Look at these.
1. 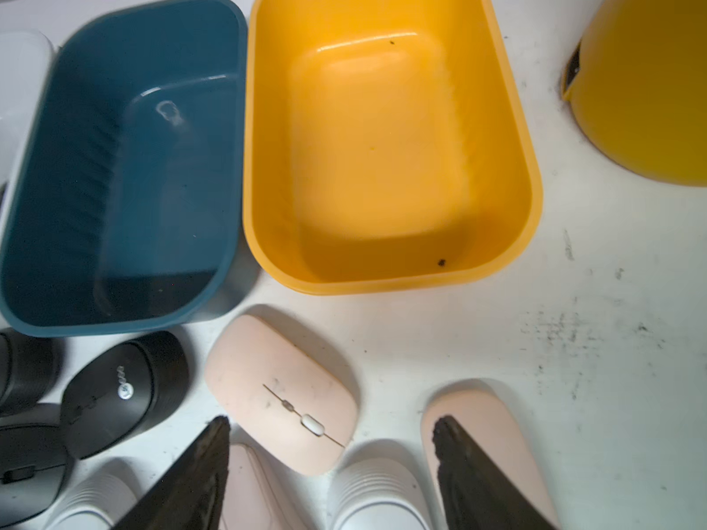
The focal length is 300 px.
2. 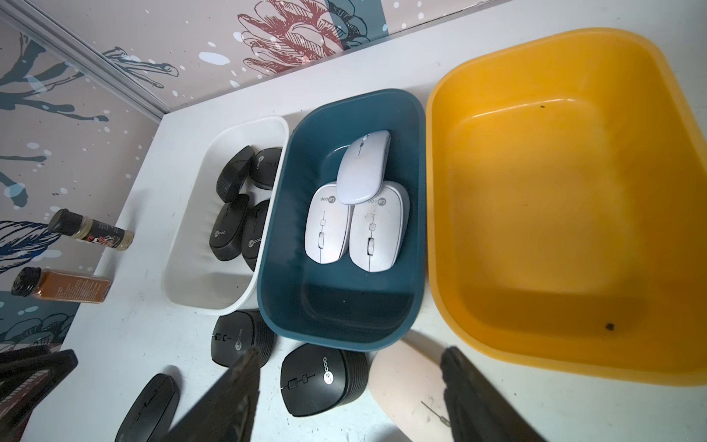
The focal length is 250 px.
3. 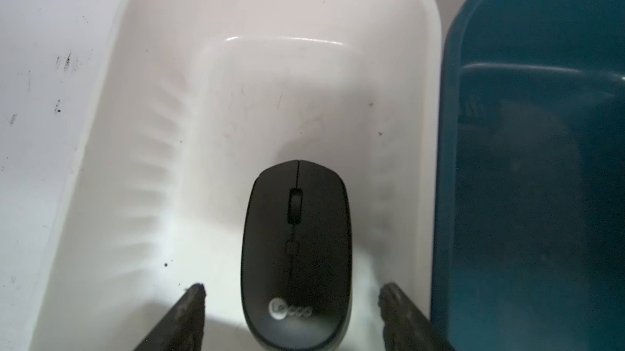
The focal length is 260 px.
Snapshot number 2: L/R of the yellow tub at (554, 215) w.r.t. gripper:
right
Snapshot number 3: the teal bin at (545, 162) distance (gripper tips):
17 cm
